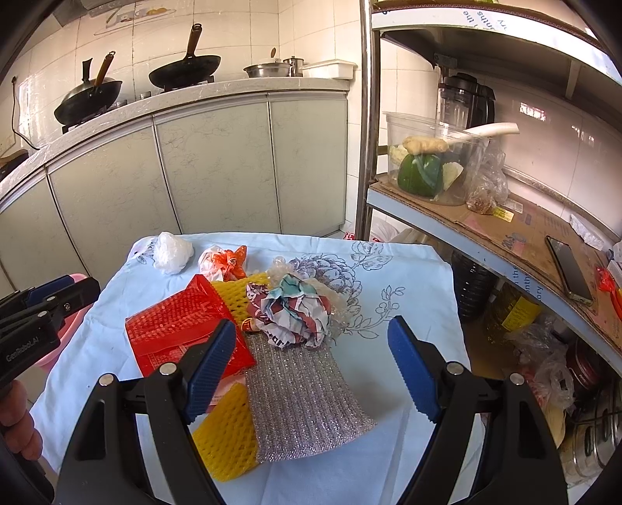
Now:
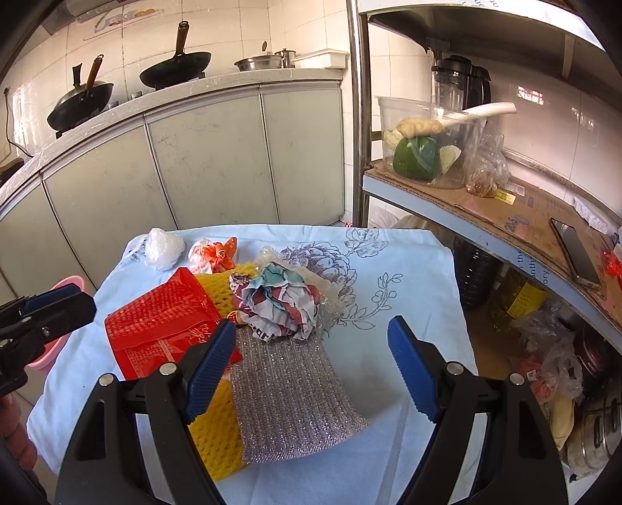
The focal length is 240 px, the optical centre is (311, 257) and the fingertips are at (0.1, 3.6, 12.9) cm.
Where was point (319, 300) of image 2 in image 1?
[330, 310]
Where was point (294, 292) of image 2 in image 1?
[309, 303]
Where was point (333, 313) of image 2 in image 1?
[341, 322]
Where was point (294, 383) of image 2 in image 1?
[307, 387]
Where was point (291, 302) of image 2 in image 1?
[306, 312]
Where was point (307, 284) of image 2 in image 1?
[319, 295]
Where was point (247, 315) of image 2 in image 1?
[263, 323]
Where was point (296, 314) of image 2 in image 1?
[312, 323]
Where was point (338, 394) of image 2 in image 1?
[347, 398]
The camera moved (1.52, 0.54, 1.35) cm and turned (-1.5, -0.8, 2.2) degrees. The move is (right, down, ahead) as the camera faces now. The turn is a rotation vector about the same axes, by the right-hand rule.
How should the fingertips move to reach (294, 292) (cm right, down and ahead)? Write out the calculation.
In image 1: (309, 303)
Lens distortion: small
With the camera's turn undone = (309, 303) rotated by (1.5, 0.8, -2.2) degrees = (314, 296)
Shift in x = 314 − 294 = 20 px
Pixels from centre = 314 − 311 = 3 px
Depth = (focal length × move right − pixels from centre × move ahead) ÷ shift = (240 × 1.52 − 3 × 1.35) ÷ 20 = (364.8 − 4.05) ÷ 20 = 360.75 ÷ 20 = 18.0 cm
Right of the camera = (x − centre x) × depth ÷ focal length = (294 − 311) × 18.0 ÷ 240 = -1.3 cm
Down from the camera = (y − centre y) × depth ÷ focal length = (292 − 257) × 18.0 ÷ 240 = 2.6 cm
From the fingertips = (right, down, depth) − fingertips = (-1.3, 2.6, 18.0) − (0.1, 3.6, 12.9) = (-1.4, -1.0, 5.1) cm
Is that point where the fingertips would close? no
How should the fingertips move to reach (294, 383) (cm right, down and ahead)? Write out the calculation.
In image 1: (307, 387)
Lens distortion: too large to triangulate
Depth ≈ 15.6 cm
Right of the camera ≈ -1.2 cm
Down from the camera ≈ 9.1 cm
From the fingertips = (right, down, depth) − fingertips = (-1.2, 9.1, 15.6) − (0.1, 3.6, 12.9) = (-1.3, 5.5, 2.7) cm
Is that point where the fingertips would close? no
